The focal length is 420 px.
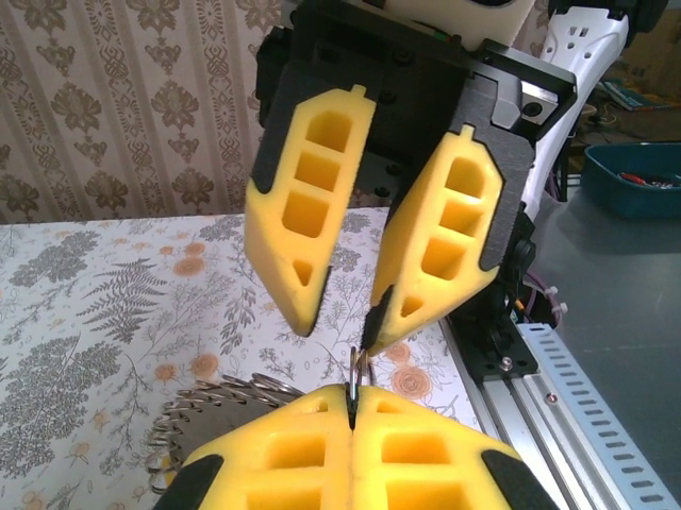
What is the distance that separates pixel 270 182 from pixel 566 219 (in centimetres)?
68.1

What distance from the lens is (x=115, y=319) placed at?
47.7cm

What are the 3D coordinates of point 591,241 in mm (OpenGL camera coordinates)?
(371, 21, -618)

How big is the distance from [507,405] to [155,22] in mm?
629

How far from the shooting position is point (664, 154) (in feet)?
2.493

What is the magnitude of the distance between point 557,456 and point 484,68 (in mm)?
356

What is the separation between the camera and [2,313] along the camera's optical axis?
481mm

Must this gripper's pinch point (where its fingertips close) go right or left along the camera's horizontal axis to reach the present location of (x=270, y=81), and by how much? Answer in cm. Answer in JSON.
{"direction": "left", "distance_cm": 2.7}

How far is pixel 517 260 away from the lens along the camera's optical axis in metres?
0.394

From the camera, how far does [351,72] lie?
0.114 m

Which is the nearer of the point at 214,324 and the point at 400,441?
the point at 400,441

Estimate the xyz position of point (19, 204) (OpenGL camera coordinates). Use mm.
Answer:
(-537, 85, -679)

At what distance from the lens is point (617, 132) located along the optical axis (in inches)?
42.62

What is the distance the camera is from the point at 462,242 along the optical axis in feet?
0.362

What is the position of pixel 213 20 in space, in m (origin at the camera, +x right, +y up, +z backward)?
(-0.176, 0.316, -0.552)

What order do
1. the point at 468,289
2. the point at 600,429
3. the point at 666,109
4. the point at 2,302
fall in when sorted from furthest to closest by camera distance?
1. the point at 666,109
2. the point at 2,302
3. the point at 600,429
4. the point at 468,289

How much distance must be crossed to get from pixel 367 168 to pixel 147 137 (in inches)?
23.23

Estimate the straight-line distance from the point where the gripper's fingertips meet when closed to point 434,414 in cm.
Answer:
2.3

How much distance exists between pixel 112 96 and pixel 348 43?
0.606 metres

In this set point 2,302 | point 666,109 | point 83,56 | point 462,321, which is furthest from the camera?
point 666,109

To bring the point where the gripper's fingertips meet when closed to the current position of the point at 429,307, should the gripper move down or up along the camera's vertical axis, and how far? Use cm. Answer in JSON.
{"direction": "up", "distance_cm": 2.1}

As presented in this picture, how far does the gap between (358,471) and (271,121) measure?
83mm

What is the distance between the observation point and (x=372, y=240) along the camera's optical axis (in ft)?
2.015

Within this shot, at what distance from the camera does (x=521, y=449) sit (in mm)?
359

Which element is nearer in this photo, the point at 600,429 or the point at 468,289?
the point at 468,289

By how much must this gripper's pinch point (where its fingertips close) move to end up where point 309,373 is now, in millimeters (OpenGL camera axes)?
(-37, -85, -326)

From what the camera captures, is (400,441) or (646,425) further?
(646,425)
